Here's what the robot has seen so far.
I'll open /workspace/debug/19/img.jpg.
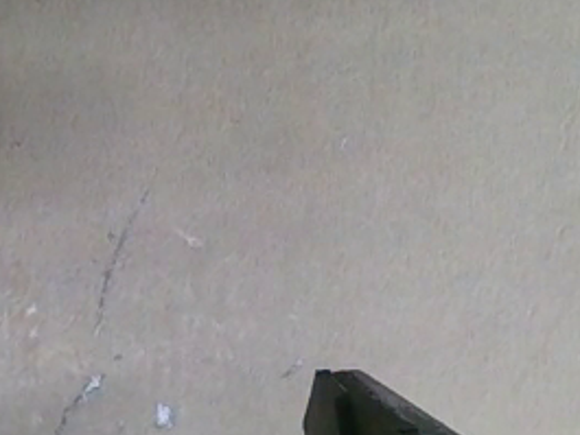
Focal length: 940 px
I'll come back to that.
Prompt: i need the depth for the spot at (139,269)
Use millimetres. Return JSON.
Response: {"estimate_mm": 221}

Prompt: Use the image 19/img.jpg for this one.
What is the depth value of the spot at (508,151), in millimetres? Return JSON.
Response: {"estimate_mm": 266}

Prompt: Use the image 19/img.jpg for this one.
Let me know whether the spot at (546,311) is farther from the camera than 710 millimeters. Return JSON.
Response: {"estimate": false}

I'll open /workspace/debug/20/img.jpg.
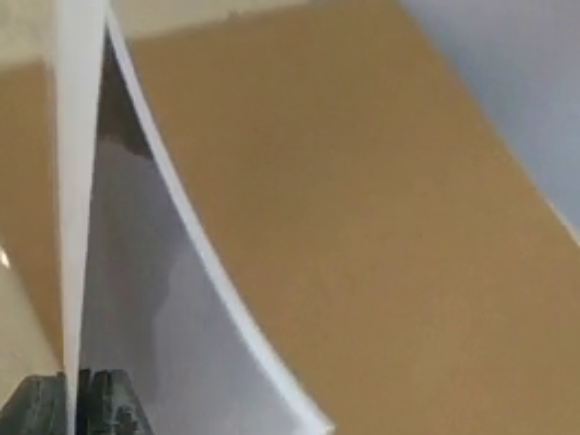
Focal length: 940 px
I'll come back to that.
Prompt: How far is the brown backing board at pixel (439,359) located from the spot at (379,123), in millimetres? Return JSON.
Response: {"estimate_mm": 145}

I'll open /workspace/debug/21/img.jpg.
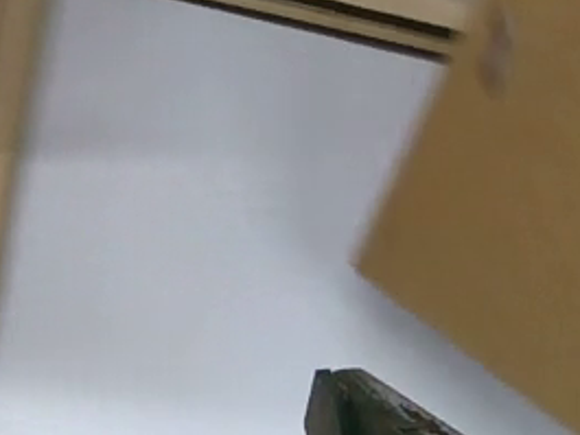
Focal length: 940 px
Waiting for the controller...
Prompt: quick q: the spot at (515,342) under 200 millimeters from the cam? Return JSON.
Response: {"estimate": false}

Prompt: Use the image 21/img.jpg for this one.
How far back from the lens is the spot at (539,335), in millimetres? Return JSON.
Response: {"estimate_mm": 308}

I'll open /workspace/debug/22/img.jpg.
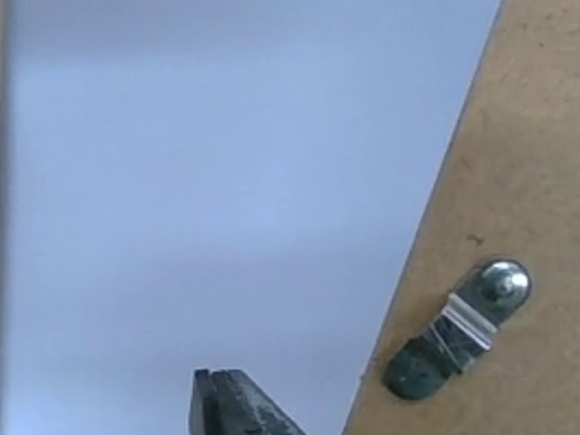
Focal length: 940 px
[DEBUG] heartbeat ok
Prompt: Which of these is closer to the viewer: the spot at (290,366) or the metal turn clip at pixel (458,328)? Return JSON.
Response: {"estimate": "metal turn clip at pixel (458,328)"}

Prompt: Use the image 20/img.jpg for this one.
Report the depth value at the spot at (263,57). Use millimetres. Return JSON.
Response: {"estimate_mm": 551}

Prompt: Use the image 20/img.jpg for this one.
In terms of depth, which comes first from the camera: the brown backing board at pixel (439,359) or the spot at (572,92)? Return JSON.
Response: {"estimate": "brown backing board at pixel (439,359)"}

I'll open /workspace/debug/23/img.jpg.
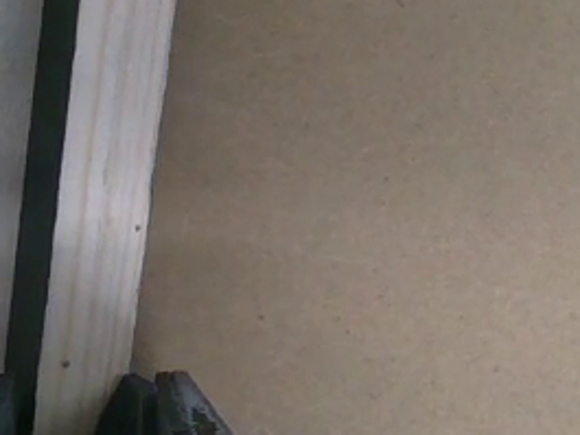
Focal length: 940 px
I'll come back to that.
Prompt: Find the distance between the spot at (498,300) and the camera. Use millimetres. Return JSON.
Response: {"estimate_mm": 208}

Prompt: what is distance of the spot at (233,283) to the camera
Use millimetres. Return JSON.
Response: {"estimate_mm": 175}

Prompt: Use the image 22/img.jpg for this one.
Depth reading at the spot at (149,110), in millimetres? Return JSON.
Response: {"estimate_mm": 301}

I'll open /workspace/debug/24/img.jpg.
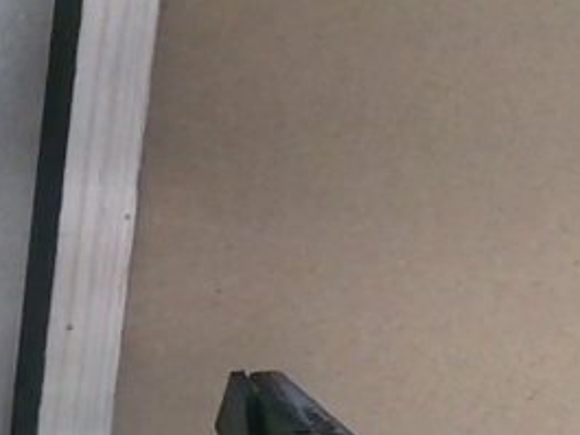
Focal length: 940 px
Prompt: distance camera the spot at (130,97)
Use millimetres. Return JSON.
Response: {"estimate_mm": 173}

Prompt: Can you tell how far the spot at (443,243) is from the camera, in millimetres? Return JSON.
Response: {"estimate_mm": 231}

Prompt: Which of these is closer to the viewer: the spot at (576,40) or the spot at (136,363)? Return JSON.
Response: {"estimate": "spot at (136,363)"}

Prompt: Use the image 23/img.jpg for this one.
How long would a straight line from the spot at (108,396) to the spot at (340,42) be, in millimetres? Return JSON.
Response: {"estimate_mm": 78}

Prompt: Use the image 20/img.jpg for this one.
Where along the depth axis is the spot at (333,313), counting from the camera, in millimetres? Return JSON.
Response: {"estimate_mm": 476}

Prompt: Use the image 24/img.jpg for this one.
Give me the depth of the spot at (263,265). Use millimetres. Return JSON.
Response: {"estimate_mm": 212}

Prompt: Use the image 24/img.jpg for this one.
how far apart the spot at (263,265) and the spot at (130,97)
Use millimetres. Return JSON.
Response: {"estimate_mm": 56}

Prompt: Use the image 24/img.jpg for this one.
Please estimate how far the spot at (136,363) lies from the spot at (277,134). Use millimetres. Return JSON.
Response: {"estimate_mm": 59}

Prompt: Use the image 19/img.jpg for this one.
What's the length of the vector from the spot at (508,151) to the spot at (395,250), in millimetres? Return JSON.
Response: {"estimate_mm": 42}

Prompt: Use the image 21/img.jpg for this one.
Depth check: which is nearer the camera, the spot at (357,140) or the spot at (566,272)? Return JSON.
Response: {"estimate": "spot at (566,272)"}

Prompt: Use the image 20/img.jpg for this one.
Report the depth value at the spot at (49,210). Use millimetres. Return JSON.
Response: {"estimate_mm": 448}

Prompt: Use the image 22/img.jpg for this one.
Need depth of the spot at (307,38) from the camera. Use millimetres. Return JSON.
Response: {"estimate_mm": 327}

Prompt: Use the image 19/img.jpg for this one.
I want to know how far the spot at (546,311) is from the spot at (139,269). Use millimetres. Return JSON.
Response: {"estimate_mm": 126}

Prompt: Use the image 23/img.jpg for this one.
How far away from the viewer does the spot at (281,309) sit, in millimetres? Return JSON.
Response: {"estimate_mm": 181}

